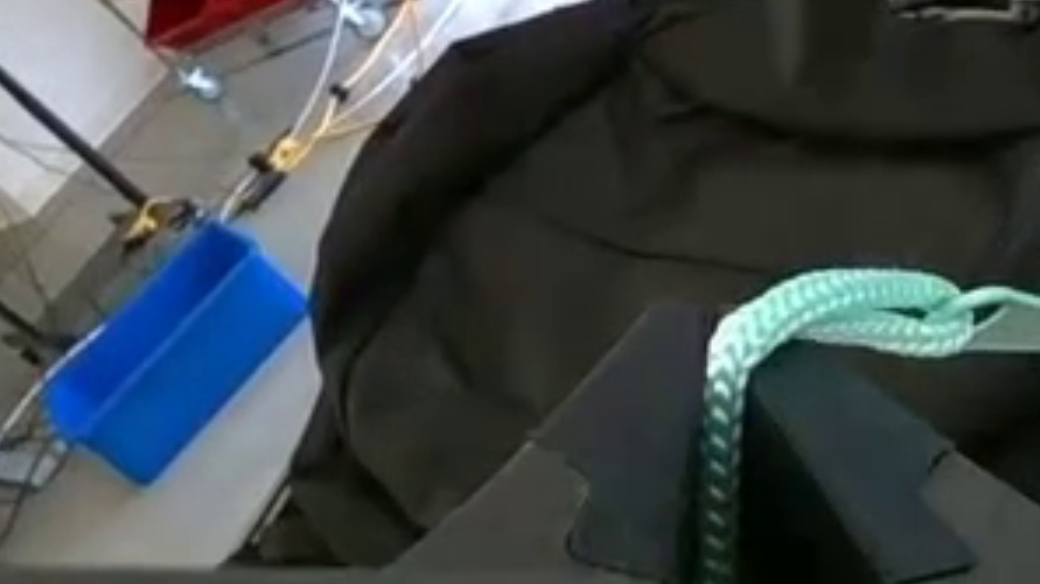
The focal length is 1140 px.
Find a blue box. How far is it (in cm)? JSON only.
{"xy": [166, 361], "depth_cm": 253.9}
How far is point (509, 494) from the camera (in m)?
0.067
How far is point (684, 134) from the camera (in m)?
0.507
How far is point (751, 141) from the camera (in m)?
0.487
